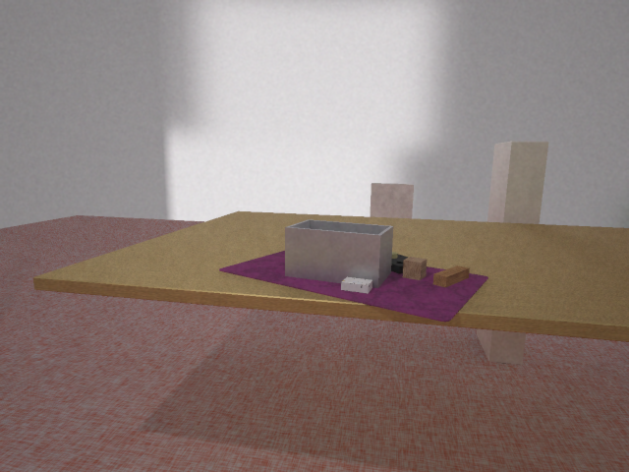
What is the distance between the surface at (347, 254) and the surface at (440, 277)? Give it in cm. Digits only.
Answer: 19.0
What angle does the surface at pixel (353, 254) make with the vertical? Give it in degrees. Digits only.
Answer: 0
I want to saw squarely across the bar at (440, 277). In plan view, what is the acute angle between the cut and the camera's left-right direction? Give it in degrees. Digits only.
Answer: 45
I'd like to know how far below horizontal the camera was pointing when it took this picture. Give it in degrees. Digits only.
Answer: 11
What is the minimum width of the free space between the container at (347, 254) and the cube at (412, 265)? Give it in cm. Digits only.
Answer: 3.0
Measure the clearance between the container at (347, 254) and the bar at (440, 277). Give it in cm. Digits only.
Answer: 9.5
